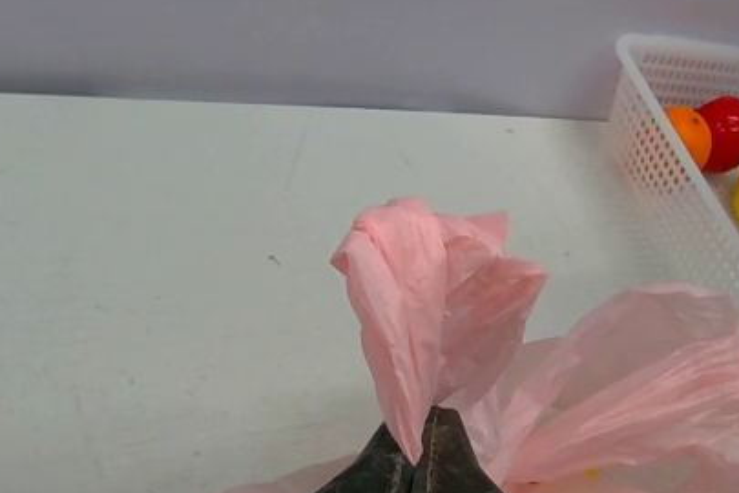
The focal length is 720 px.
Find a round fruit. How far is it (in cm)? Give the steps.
Location: (736, 132)
Edge pixels: (726, 95), (735, 166)
Apparent size = √((735 − 726)² + (166 − 95)²) = 72 px
True size ≈ 7.4 cm
Distance from the camera = focal length × true size ÷ apparent size = 720 × 7.4 ÷ 72 = 74.0 cm
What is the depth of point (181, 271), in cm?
50.5
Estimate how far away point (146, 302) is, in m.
0.483
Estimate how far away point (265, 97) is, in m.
0.636
